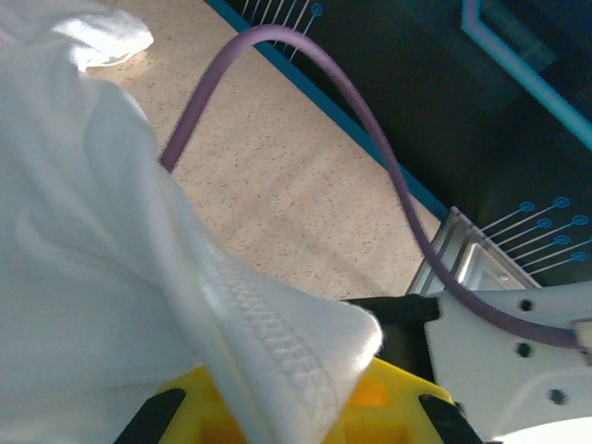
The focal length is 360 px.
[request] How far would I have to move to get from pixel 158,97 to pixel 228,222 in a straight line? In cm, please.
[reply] 18.5 cm.
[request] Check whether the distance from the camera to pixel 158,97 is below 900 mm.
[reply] Yes.
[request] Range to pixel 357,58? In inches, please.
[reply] 21.1 in.
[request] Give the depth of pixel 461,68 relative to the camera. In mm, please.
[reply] 468 mm.
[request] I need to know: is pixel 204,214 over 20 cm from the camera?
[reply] Yes.
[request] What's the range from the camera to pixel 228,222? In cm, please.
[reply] 41.1 cm.
